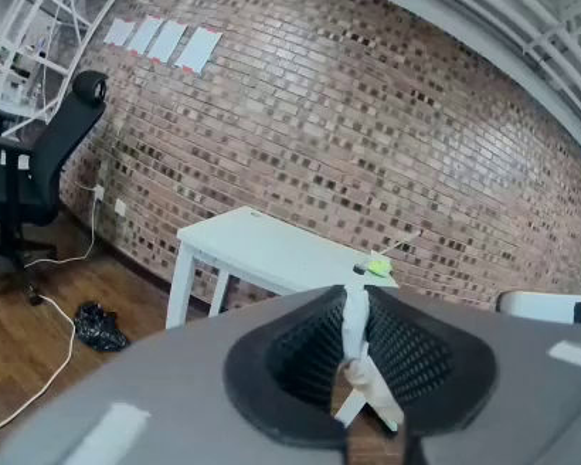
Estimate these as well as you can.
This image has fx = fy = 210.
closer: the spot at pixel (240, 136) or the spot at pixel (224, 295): the spot at pixel (240, 136)
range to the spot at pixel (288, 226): 1146 mm
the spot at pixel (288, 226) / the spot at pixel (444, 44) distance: 1572 mm
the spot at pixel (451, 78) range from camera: 855 mm
